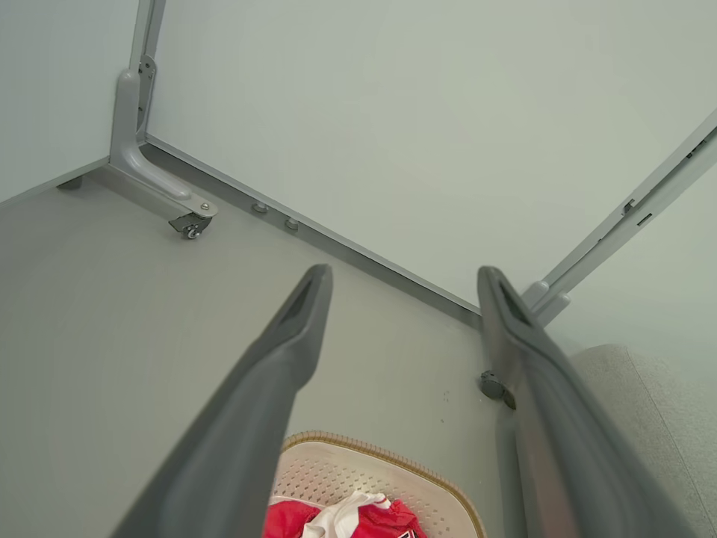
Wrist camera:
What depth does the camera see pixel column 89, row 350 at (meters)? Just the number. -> 0.555
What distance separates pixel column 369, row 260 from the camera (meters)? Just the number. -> 0.989
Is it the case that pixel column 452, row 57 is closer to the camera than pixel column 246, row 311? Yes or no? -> yes
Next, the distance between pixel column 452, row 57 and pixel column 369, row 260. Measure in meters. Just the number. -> 0.529
